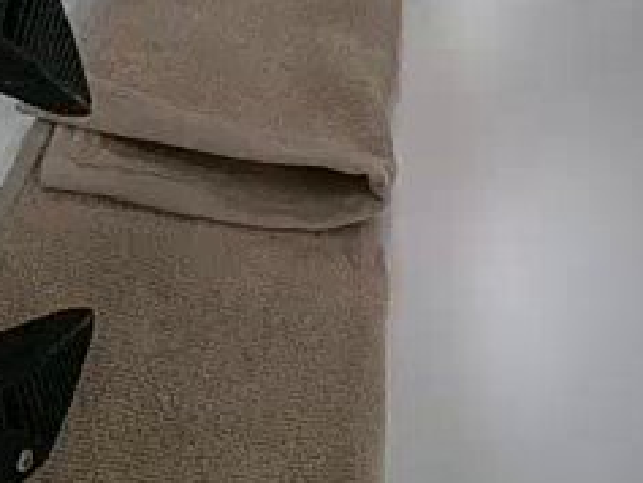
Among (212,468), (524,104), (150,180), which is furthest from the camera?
(524,104)

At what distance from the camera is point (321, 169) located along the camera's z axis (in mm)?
303

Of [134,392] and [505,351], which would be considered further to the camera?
[505,351]

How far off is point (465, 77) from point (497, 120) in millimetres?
44

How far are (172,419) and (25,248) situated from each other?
0.090m

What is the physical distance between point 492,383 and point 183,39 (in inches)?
9.47

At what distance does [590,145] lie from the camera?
0.425 m

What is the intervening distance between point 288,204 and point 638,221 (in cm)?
24.9

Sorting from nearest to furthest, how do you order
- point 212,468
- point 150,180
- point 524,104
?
1. point 212,468
2. point 150,180
3. point 524,104

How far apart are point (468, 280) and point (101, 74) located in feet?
0.708

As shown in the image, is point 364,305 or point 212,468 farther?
point 364,305

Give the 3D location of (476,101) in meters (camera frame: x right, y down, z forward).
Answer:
(0.108, -0.098, 0.412)

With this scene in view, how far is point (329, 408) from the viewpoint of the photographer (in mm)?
241

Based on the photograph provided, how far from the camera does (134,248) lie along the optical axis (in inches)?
9.77

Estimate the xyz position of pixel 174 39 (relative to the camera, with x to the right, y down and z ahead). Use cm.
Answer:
(-8.1, -11.1, 31.5)

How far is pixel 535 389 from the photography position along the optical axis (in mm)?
291

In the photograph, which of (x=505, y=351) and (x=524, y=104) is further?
(x=524, y=104)

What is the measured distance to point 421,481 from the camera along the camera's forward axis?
24.7 centimetres

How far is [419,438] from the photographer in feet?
0.845

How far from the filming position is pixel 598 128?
44.1cm

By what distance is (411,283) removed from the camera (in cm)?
30.2

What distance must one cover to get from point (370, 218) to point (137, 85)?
13.6cm

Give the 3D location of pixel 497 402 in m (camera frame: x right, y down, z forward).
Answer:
(0.082, 0.075, 0.280)
